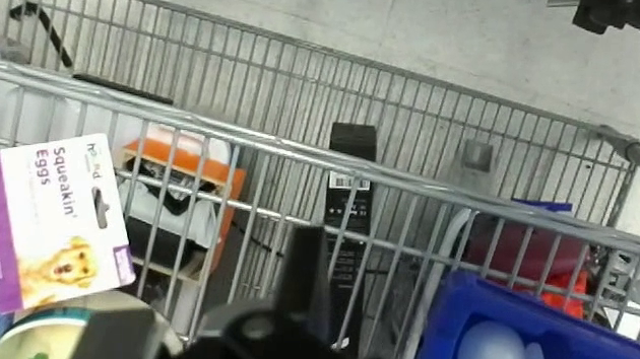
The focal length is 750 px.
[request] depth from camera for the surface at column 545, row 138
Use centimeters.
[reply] 118.2 centimeters.
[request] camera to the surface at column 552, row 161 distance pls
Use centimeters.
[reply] About 118.4 centimeters.
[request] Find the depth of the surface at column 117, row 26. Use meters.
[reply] Somewhere near 1.206 meters.
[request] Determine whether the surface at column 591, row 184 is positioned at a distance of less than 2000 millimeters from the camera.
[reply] yes
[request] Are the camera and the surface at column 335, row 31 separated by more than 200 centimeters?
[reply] no
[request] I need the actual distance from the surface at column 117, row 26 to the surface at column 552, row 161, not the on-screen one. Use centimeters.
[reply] Roughly 72.5 centimeters in a straight line.
